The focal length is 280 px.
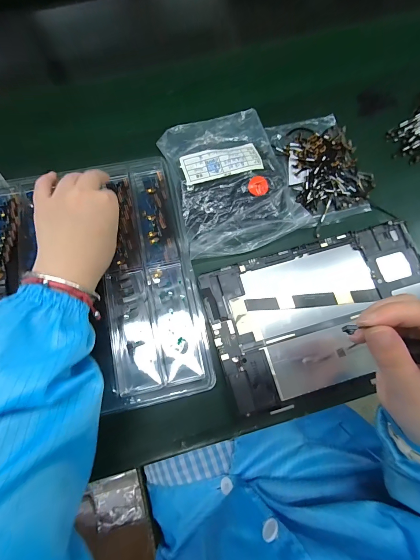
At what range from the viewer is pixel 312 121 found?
0.378 meters

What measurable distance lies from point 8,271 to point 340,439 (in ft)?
1.479

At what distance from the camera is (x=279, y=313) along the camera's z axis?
0.289 m

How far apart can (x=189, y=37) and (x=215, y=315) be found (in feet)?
3.439

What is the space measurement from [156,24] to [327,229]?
3.284 ft

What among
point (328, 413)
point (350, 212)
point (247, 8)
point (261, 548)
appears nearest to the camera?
point (261, 548)

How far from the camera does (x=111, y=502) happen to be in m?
0.767

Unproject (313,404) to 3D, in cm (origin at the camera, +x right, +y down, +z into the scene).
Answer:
(11.2, 13.4, 30.2)

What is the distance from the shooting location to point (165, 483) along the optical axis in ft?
1.251

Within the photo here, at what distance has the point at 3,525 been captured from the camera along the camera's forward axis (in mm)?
155

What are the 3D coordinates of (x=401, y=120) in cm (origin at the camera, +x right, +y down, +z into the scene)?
(25.7, -21.4, 37.6)

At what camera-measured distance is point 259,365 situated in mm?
273

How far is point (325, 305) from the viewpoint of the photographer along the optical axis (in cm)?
29.2

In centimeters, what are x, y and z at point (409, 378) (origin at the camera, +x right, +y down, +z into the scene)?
(11.2, 5.5, 15.7)

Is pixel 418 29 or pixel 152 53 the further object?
pixel 152 53

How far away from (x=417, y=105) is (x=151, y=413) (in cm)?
52.1

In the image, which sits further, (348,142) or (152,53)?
(152,53)

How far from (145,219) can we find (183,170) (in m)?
0.074

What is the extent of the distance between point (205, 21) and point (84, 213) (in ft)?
3.230

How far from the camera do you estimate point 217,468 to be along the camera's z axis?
1.252 ft

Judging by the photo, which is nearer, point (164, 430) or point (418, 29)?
point (164, 430)

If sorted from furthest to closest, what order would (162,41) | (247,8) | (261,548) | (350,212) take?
(162,41), (247,8), (350,212), (261,548)

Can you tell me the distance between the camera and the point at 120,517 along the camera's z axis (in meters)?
0.757
